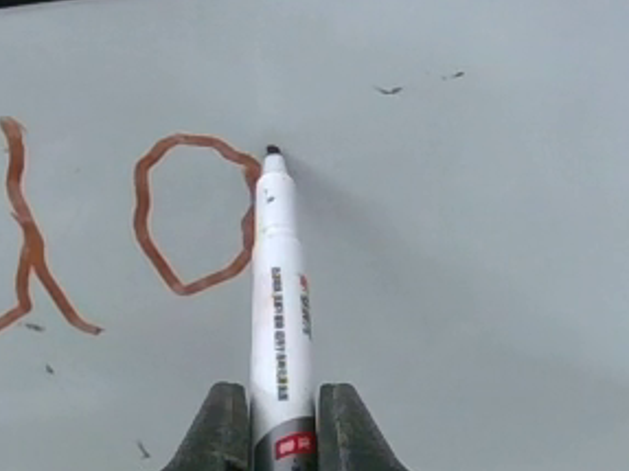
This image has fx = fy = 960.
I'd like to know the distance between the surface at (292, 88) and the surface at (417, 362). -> About 81 mm
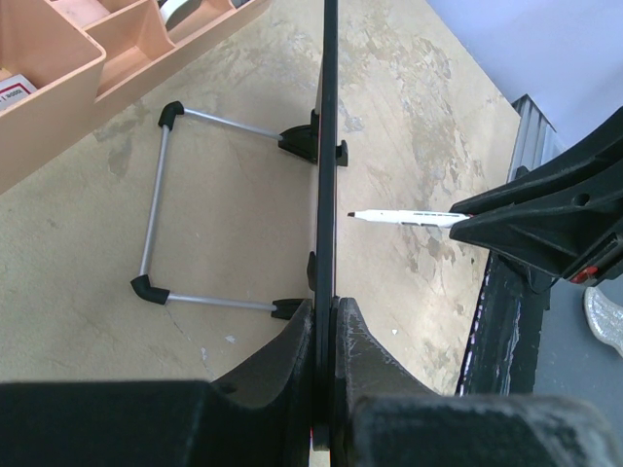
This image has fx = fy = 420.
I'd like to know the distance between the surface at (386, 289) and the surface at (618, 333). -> About 458 mm
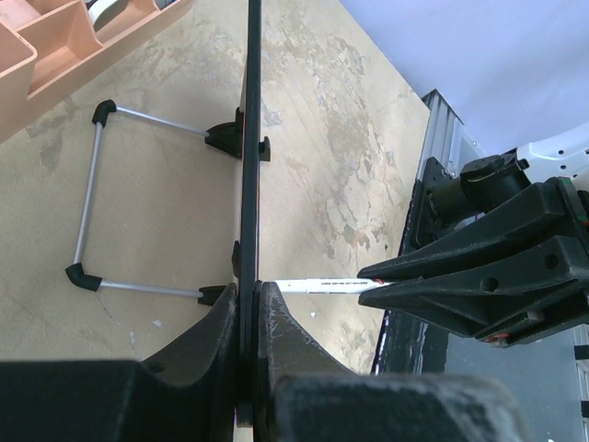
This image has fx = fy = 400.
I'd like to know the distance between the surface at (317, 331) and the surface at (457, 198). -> About 320 mm
